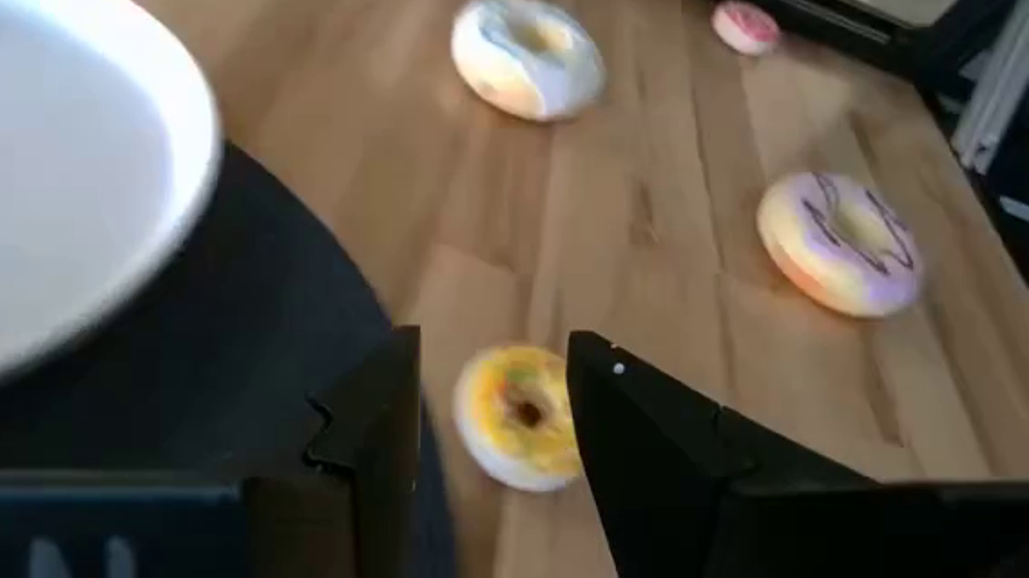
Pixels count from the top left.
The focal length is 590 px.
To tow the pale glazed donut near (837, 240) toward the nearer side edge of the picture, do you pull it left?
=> No.
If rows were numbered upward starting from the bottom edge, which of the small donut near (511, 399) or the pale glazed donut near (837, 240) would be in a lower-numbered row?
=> The small donut.
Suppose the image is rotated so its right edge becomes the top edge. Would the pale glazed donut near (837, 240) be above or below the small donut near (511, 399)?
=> Above.
